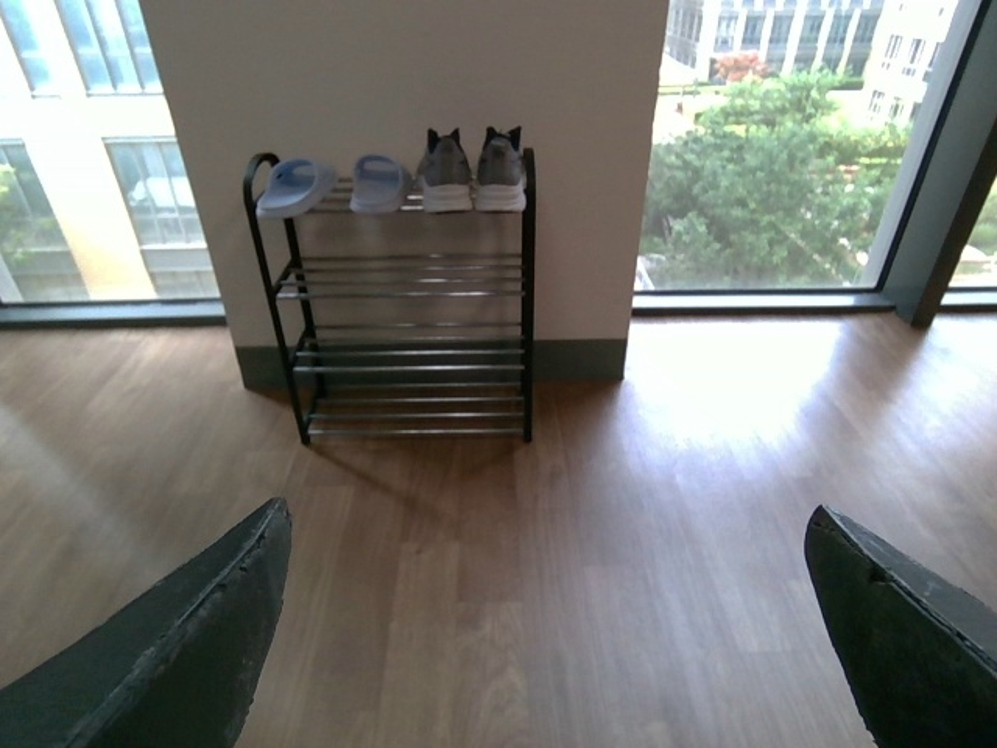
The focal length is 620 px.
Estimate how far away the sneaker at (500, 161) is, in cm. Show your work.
Physical span ≈ 13.6 cm
Edge pixels: (500, 133), (500, 211)
Apparent span = 211 - 133 = 78 px
Depth = focal length · physical span / apparent span = 620 · 13.6 / 78 = 108.1 cm
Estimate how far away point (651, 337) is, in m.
1.643
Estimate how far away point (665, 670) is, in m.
0.866
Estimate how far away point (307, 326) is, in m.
1.389
